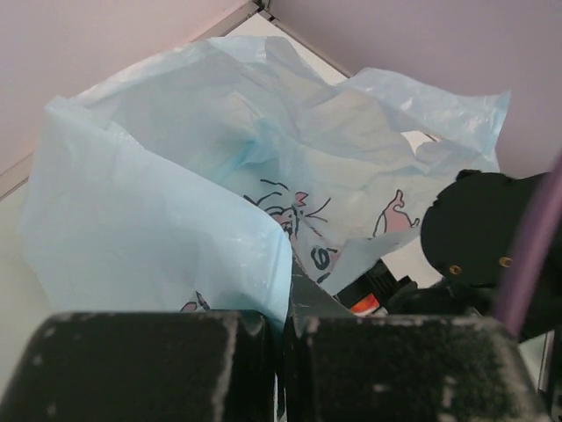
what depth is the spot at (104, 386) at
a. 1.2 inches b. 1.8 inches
a. 1.2 inches
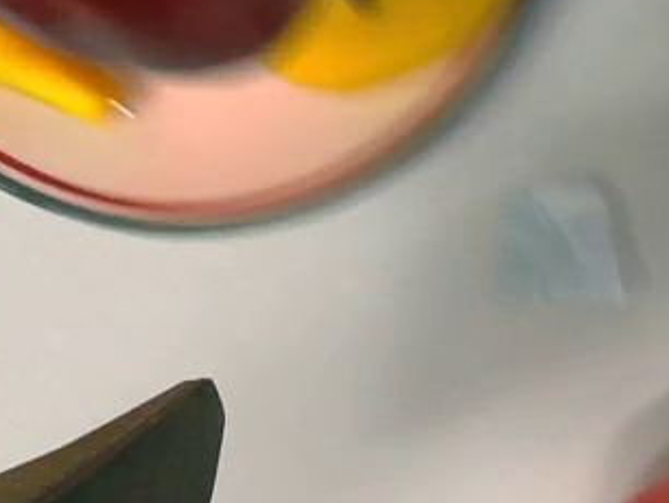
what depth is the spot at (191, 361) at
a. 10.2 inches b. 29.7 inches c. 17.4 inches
a. 10.2 inches
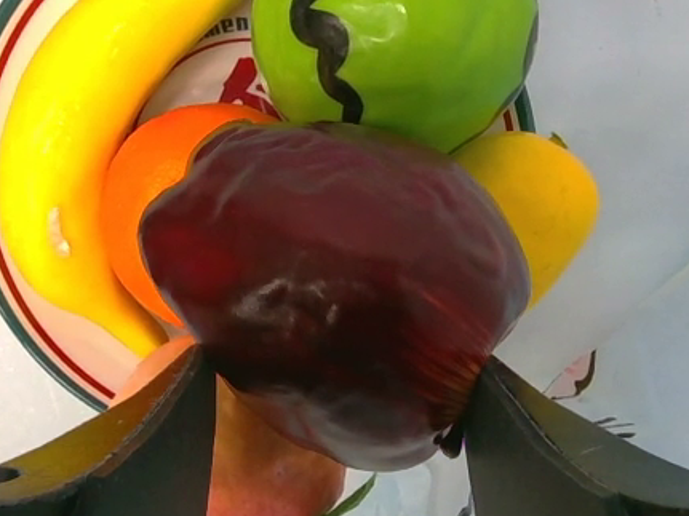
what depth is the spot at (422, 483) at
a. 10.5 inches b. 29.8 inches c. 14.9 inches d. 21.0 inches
a. 10.5 inches
